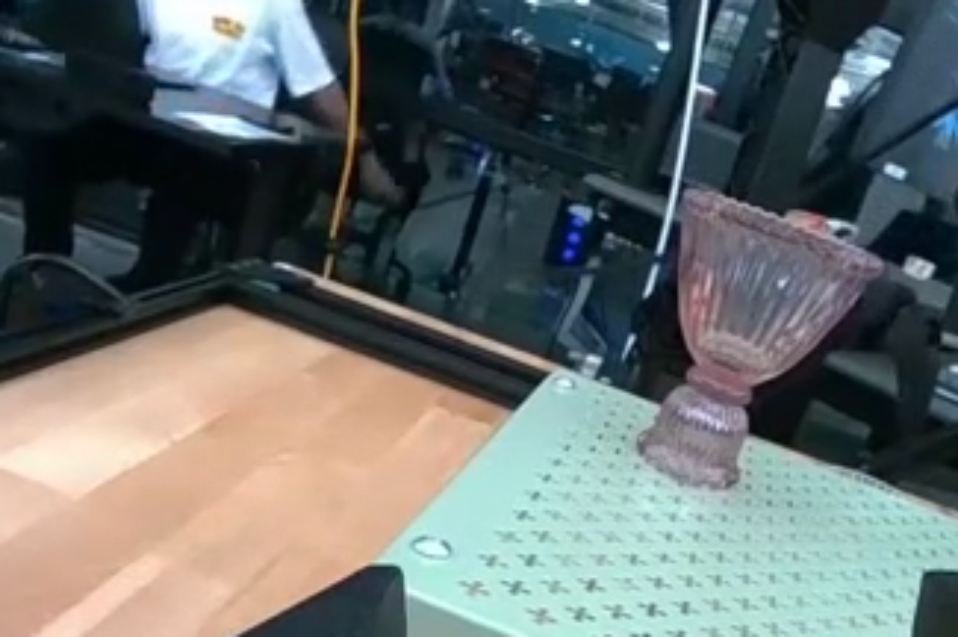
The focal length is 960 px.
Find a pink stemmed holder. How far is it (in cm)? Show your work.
Position in the image: (773, 281)
Endpoints: (692, 482), (786, 218)
Size in pixels = √((786 - 692)² + (482 - 218)²) = 280 px
True size ≈ 9.1 cm
Distance = focal length × true size / size in pixels = 960 × 9.1 / 280 = 31.2 cm
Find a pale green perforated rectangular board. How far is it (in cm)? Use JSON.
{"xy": [694, 611], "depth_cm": 23.9}
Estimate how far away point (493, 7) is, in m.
2.895
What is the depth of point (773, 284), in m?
0.295
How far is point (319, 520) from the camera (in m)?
0.500
